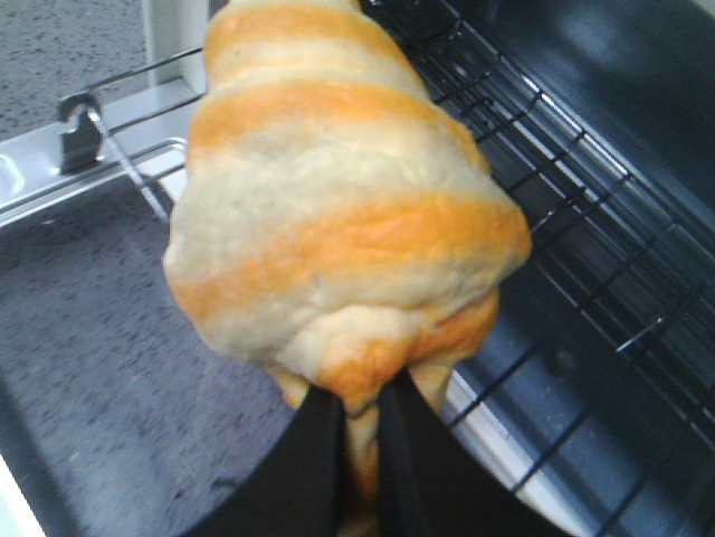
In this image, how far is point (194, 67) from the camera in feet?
0.781

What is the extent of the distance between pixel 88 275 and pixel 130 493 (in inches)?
3.62

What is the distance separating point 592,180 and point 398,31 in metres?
0.135

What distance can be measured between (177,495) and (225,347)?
0.374 ft

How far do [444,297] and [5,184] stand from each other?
0.625ft

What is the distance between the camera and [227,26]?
0.138m

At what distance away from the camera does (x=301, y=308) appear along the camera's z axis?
11.2 cm

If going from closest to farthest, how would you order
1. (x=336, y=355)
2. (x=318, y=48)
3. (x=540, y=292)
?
(x=336, y=355)
(x=318, y=48)
(x=540, y=292)

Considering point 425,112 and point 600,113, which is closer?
point 425,112

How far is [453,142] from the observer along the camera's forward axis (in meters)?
0.133

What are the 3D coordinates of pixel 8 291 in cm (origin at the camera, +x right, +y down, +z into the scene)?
(-14.3, 1.4, 22.3)

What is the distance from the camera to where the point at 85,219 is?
0.241 metres

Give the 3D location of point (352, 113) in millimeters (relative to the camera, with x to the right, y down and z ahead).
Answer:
(-2, -32, 121)

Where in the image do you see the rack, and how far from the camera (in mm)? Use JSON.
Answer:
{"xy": [581, 247], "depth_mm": 283}

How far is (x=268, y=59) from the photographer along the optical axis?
0.129 meters

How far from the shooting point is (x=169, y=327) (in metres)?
0.236

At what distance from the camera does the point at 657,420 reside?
9.62 inches

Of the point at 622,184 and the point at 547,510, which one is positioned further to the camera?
the point at 622,184
